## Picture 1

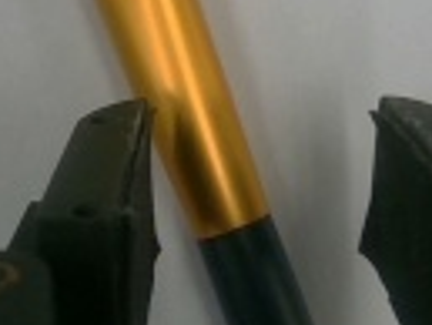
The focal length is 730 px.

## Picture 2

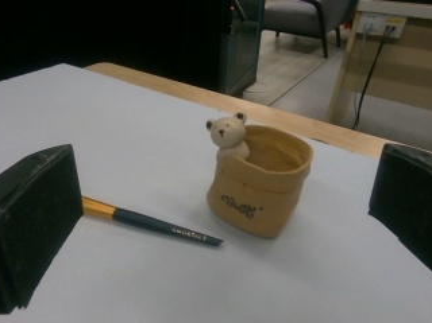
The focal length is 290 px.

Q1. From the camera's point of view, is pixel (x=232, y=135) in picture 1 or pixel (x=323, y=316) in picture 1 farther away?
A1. Pixel (x=323, y=316) in picture 1, it's more distant.

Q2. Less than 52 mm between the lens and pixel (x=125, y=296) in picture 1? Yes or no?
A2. No.

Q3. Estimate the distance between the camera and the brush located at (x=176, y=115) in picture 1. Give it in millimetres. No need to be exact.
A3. Roughly 100 mm from the viewpoint.

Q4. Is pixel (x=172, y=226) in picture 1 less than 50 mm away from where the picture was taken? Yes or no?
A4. No.

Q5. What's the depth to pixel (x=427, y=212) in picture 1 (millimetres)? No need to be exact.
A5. Roughly 82 mm.

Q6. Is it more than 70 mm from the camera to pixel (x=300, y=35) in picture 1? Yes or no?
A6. Yes.

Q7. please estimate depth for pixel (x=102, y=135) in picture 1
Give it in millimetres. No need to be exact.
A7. The camera is 89 mm from pixel (x=102, y=135) in picture 1.

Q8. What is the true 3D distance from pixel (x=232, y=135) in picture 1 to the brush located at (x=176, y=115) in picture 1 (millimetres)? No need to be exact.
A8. Approximately 8 mm.

